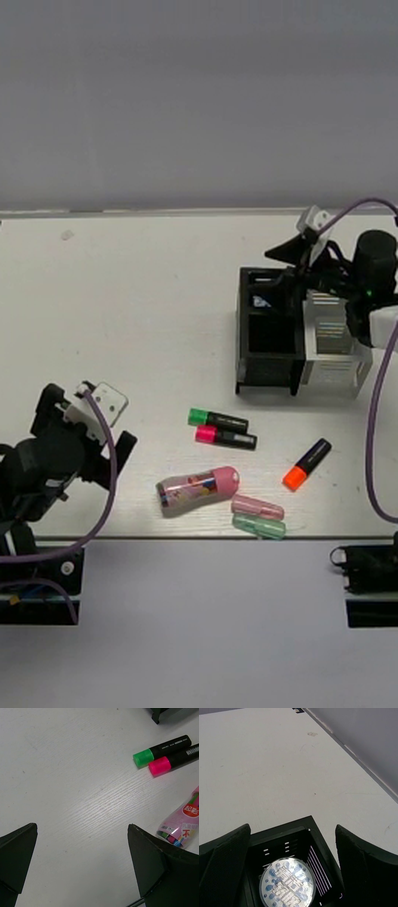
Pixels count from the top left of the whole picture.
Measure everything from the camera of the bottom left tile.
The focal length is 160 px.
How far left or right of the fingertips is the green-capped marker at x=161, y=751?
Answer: 14.2cm right, roughly.
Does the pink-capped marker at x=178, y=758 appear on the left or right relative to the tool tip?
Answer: Looks like right.
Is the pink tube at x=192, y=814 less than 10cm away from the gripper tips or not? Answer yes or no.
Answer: No.
